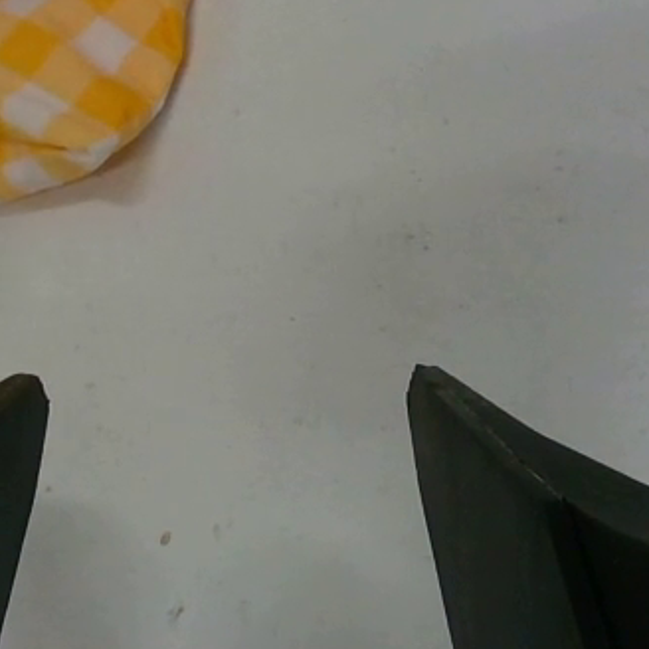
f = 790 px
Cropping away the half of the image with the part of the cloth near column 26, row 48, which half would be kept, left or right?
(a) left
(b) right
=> b
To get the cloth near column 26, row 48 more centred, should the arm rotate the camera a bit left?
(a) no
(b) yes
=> b
